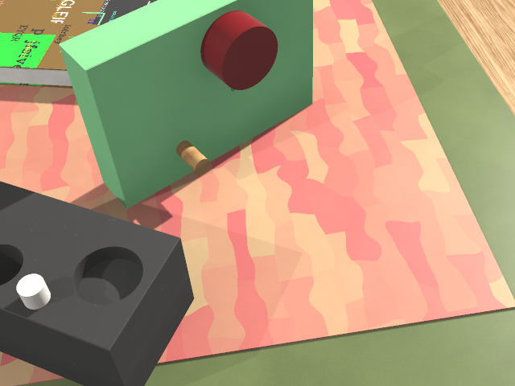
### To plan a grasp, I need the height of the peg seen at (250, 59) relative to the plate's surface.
0.9 inches

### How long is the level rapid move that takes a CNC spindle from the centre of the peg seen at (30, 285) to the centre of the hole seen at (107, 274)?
1.4 inches

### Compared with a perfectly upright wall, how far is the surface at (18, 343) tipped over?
0°

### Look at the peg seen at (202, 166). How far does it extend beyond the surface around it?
0.9 inches

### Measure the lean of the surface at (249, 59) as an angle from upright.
0°

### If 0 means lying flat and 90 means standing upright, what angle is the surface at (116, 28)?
0°

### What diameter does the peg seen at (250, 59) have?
1.6 inches

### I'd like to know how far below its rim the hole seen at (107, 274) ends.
0.4 inches

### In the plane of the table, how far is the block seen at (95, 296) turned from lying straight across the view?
23°

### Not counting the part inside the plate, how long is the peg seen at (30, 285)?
0.4 inches

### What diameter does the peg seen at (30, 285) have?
0.5 inches

